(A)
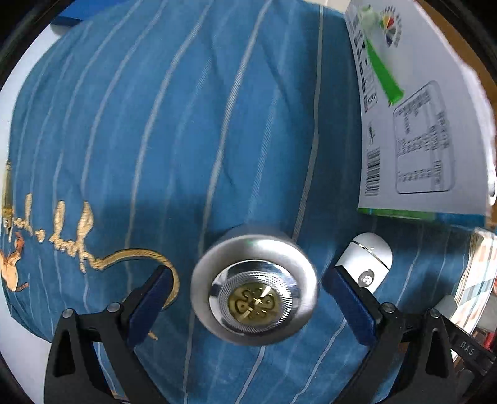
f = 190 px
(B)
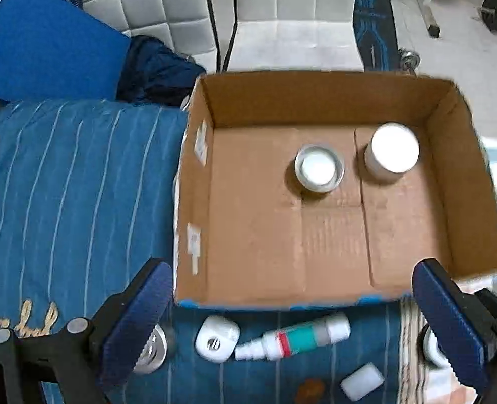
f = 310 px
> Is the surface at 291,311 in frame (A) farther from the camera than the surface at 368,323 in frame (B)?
nope
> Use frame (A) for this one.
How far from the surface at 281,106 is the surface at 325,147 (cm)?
4.9 cm
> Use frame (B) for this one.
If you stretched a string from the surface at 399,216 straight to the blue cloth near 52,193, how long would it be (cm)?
50.2 cm
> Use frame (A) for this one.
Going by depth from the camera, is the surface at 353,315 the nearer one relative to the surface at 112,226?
yep
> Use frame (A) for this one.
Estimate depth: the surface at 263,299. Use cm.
9.5 cm
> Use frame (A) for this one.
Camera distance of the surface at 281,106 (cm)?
13.9 cm
